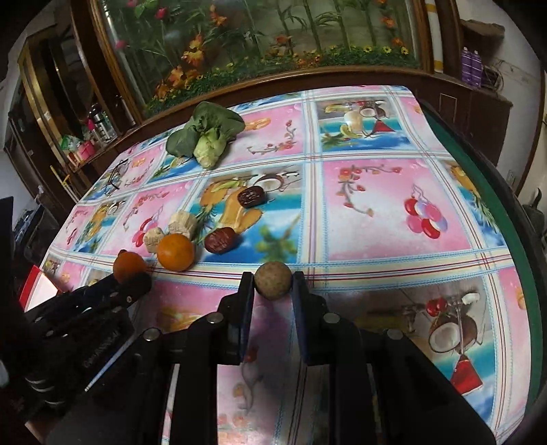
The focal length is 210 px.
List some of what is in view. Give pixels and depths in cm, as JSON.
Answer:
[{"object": "brown fruit", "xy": [272, 280], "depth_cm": 10.3}]

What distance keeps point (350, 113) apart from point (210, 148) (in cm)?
19.6

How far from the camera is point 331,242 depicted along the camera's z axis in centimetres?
14.3

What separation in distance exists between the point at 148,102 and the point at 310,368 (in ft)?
4.925

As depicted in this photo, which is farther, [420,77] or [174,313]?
[420,77]

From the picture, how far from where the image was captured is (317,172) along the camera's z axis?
0.200 meters

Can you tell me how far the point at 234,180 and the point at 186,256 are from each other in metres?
0.110

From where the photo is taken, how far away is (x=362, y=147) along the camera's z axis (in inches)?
8.42

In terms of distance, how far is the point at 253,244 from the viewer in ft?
0.520

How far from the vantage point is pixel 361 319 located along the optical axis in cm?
10.2

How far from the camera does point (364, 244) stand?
0.134 meters

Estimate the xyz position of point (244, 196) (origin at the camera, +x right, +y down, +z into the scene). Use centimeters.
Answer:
(-2.3, -2.5, 18.0)

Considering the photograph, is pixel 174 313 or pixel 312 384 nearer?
pixel 312 384

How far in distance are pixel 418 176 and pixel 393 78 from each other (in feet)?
3.010

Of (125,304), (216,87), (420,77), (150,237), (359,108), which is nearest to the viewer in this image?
(125,304)

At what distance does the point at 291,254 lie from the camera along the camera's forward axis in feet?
0.475

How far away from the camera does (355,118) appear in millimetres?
246

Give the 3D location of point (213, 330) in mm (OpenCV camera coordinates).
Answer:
(-20, 37, 65)
